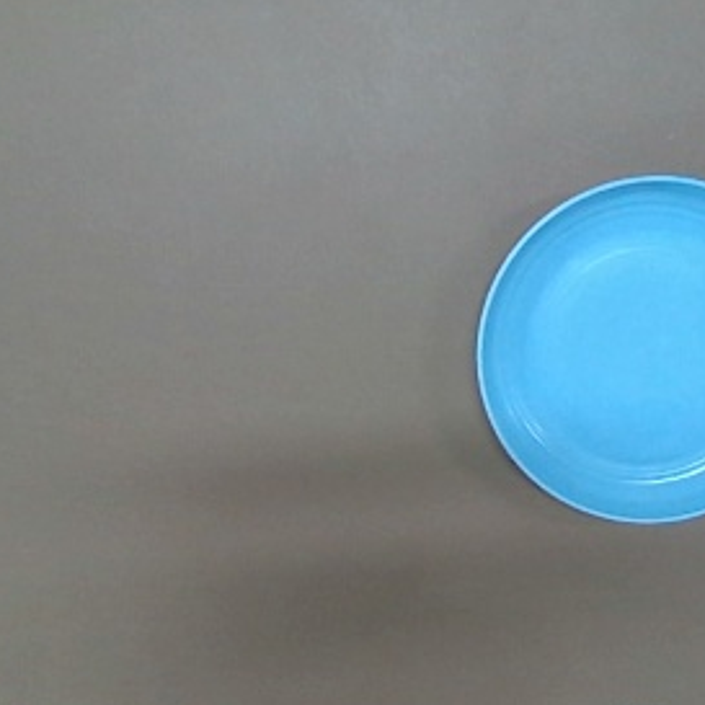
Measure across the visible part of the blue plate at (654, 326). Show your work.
True size ≈ 19.7 cm
Opposite edges: (654, 176), (654, 520)
Size in the image = 520 - 176 = 344 px
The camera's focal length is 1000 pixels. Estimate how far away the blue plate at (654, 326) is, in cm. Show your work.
Depth = focal length · true size / size in the image = 1000 · 19.7 / 344 = 57.3 cm
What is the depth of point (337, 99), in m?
0.57
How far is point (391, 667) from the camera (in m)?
0.61
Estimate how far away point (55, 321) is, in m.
0.59
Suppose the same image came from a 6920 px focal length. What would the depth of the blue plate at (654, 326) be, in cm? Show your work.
Depth = focal length · true size / size in the image = 6920 · 19.7 / 344 = 396.3 cm
